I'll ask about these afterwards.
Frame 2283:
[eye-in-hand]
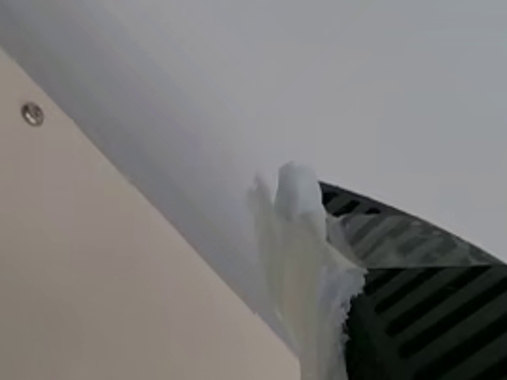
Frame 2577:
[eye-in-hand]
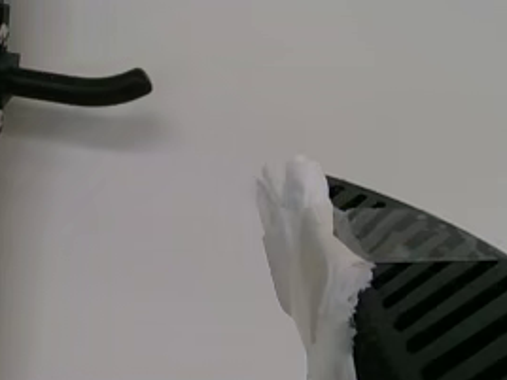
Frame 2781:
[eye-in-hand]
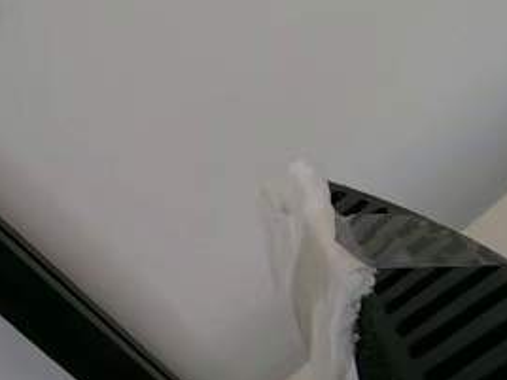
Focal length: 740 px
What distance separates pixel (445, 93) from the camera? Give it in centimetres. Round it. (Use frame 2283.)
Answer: 42 centimetres
